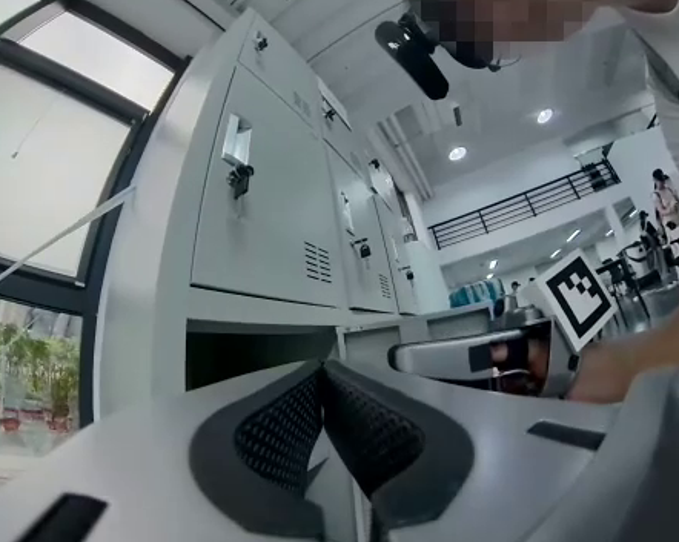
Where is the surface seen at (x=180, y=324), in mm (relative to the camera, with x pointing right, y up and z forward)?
(-132, -48, 169)

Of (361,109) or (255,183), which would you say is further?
(361,109)

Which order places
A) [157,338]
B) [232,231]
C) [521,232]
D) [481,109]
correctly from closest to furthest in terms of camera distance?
1. [157,338]
2. [232,231]
3. [481,109]
4. [521,232]

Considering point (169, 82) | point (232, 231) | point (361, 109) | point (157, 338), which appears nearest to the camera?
point (157, 338)

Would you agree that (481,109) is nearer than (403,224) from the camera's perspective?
No

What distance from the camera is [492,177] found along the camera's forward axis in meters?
5.831

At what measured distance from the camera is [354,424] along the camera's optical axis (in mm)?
82

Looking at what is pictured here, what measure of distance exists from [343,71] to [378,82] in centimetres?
33.0

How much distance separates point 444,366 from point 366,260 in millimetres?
393

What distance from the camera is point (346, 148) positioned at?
686 mm

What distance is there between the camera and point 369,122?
1.811 meters

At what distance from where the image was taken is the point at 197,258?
19.5cm

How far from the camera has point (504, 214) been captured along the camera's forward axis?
5.719m

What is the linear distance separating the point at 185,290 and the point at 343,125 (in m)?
0.820

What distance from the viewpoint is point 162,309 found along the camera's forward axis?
158 mm

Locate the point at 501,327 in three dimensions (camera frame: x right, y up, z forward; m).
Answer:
(0.153, -0.056, 0.198)

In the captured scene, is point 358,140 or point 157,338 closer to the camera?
point 157,338

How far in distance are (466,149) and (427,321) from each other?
6610 millimetres

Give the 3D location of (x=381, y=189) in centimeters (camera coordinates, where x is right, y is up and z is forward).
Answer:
(17.9, 33.5, 92.1)

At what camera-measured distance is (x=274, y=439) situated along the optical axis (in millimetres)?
69

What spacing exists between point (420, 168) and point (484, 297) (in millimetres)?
4985

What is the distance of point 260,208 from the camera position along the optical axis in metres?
0.287

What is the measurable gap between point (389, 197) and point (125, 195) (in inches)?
38.72
